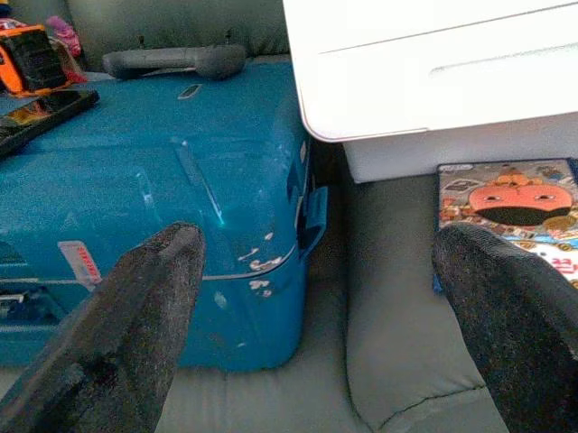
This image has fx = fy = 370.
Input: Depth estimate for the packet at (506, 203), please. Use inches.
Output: 14 inches.
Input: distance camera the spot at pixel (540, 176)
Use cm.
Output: 38 centimeters.
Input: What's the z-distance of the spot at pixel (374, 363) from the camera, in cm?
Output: 34 centimeters.
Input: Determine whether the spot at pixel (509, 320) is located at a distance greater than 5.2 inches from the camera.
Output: No.
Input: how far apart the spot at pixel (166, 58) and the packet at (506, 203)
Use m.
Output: 0.43 meters.
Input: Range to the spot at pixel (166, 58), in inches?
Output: 18 inches.
